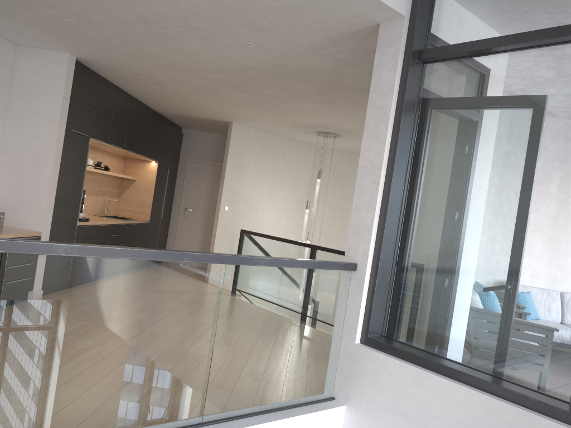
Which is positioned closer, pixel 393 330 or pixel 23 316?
pixel 23 316

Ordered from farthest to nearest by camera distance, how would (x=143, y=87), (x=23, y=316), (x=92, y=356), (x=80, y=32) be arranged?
(x=143, y=87) → (x=80, y=32) → (x=92, y=356) → (x=23, y=316)

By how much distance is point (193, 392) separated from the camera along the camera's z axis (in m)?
2.50

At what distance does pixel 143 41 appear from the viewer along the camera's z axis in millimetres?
4503

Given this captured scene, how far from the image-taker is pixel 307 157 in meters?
9.37

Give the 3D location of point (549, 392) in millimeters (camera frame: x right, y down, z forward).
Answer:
(1297, 875, 2429)

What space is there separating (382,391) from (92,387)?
1.66 metres

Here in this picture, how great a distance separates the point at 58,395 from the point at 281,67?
349 cm

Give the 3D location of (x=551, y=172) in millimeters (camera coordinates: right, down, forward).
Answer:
(1364, -213, 2538)

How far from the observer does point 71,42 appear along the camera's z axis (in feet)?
16.0

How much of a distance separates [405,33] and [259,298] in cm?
191

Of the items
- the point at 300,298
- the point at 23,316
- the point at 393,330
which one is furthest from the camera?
the point at 393,330

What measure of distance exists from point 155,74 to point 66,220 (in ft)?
6.56

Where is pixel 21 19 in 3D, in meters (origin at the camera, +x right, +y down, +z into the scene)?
(-2.35, -1.73, 4.39)

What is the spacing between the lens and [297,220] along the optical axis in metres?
9.38

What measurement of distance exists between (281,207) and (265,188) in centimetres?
53

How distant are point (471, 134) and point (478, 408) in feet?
4.93

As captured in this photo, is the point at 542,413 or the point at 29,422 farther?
the point at 542,413

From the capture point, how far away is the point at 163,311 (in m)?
2.35

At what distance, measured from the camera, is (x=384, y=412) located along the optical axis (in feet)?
9.60

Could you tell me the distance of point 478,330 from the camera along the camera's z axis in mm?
2728

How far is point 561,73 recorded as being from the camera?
8.37 feet

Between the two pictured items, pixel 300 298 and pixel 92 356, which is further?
pixel 300 298
